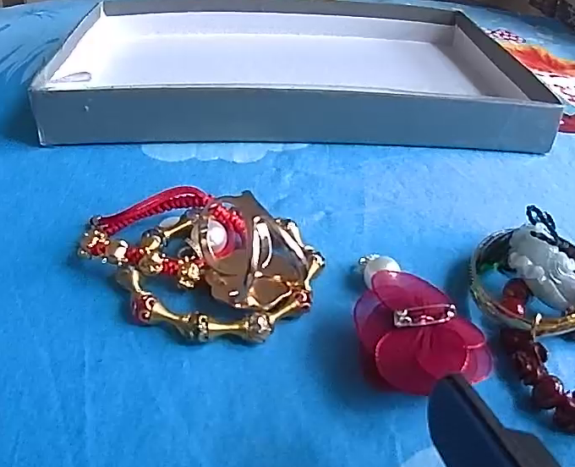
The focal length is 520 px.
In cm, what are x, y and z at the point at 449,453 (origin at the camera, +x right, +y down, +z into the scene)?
(3.7, 4.7, 10.4)

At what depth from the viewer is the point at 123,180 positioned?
0.231 m

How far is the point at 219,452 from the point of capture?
0.139 m

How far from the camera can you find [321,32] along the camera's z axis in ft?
1.267

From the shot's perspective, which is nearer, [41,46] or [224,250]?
[224,250]

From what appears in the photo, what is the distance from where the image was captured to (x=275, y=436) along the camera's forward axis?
14.5cm

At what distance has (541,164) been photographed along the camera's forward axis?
0.899 ft

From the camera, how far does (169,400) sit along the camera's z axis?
0.494 feet

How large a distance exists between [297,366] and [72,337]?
7.6 cm

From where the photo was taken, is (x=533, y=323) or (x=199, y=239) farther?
(x=199, y=239)

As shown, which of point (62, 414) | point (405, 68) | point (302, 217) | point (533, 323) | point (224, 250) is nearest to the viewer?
point (62, 414)

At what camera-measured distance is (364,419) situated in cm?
15.2

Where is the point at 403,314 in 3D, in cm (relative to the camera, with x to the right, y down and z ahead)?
(3.6, 2.4, 15.6)

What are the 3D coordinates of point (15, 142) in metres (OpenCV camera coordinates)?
(-0.146, -0.050, 0.252)

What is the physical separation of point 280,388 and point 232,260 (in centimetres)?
5.1

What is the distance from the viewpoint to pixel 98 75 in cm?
30.7

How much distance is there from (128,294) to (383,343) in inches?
3.61

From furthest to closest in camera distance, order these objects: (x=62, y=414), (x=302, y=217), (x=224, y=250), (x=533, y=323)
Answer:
(x=302, y=217) → (x=224, y=250) → (x=533, y=323) → (x=62, y=414)

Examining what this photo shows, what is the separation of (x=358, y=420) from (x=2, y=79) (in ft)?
1.046

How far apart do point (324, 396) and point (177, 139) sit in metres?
0.152

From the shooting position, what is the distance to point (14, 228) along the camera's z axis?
0.201 metres

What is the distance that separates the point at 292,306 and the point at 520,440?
10.2 centimetres

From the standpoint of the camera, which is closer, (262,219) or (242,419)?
(242,419)
